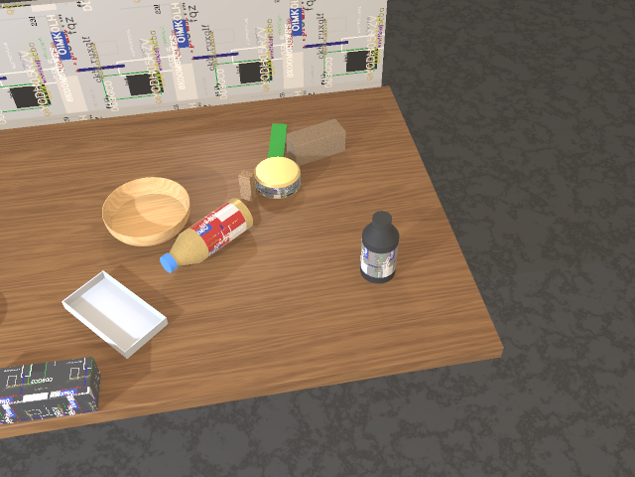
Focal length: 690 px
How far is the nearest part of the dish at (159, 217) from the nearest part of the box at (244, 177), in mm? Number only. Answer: 92
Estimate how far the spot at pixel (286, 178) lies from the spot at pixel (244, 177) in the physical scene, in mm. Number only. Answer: 78
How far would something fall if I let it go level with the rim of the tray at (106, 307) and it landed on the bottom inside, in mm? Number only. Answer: 15
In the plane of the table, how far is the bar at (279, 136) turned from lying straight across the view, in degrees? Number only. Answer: 88
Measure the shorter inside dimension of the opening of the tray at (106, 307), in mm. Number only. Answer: 78
